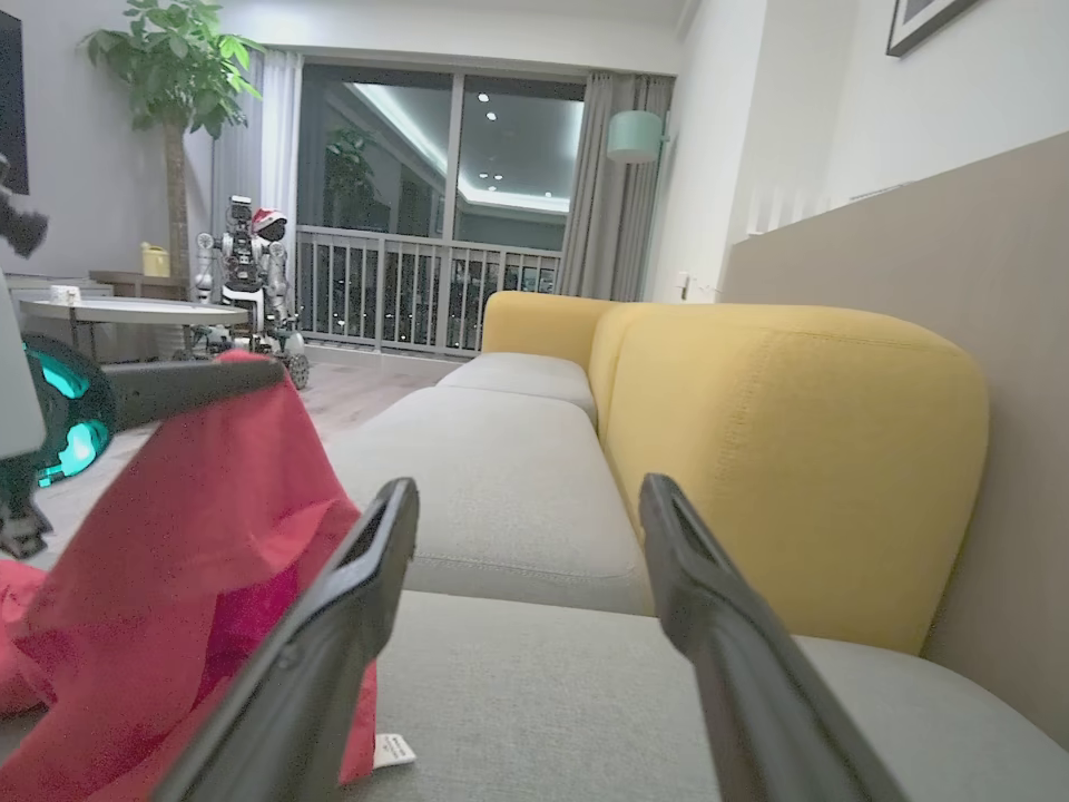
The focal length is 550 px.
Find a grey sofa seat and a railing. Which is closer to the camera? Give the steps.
Grey sofa seat: pixel (526, 538), depth ≈ 69.8 cm
Railing: pixel (392, 291), depth ≈ 412.2 cm
Depths: 69.8 < 412.2
Closer: grey sofa seat
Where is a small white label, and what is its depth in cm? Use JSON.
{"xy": [392, 750], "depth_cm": 31.7}
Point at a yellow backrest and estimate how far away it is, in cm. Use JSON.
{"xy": [803, 408], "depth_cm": 56.9}
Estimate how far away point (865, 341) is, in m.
0.569
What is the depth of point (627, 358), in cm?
140.7
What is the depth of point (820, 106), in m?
1.658
